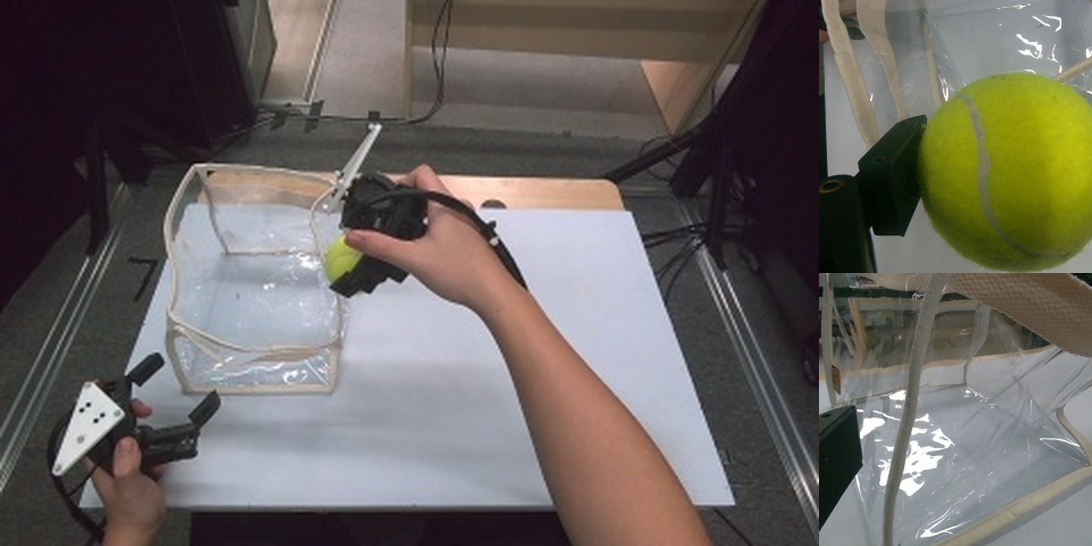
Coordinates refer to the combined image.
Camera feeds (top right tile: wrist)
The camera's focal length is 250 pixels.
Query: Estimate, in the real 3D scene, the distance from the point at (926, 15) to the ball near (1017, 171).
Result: 34.0 cm
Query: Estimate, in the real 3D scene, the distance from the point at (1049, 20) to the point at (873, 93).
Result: 26.0 cm
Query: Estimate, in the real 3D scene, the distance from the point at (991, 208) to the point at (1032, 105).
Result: 3.3 cm
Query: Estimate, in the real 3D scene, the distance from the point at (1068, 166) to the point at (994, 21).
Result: 32.3 cm
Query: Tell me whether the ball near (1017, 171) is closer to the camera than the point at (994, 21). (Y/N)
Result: Y
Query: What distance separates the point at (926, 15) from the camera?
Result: 35.1 cm
